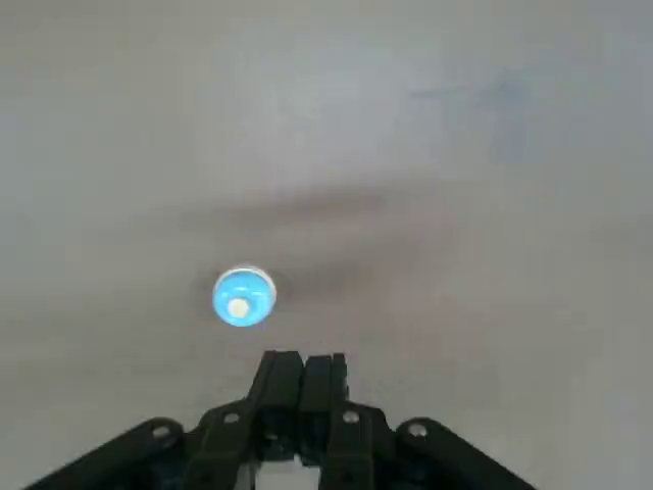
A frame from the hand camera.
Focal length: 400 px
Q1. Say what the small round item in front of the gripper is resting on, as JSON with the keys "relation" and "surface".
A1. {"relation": "on", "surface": "plain greyish surface"}

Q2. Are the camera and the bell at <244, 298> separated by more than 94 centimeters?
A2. No.

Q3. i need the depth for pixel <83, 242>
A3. Relative to the camera, pixel <83, 242> sits at a depth of 40.8 centimeters.

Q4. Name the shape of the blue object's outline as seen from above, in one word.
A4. round

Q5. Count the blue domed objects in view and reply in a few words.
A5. just one

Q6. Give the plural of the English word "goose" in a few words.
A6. the plural is geese

